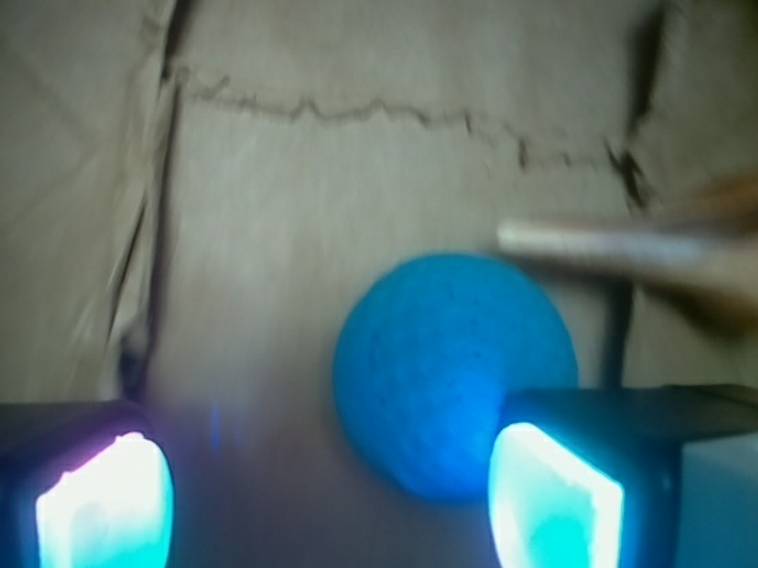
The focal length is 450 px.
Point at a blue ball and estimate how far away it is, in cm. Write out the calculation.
Pixel: (453, 330)
Edges: (369, 461), (523, 275)
Size in the image = √((523 − 369)² + (461 − 275)²) = 241 px
Real size ≈ 4.4 cm
Depth = focal length × real size ÷ size in the image = 450 × 4.4 ÷ 241 = 8.2 cm
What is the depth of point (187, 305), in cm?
8.7
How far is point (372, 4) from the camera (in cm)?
9.2
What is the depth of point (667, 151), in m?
0.094
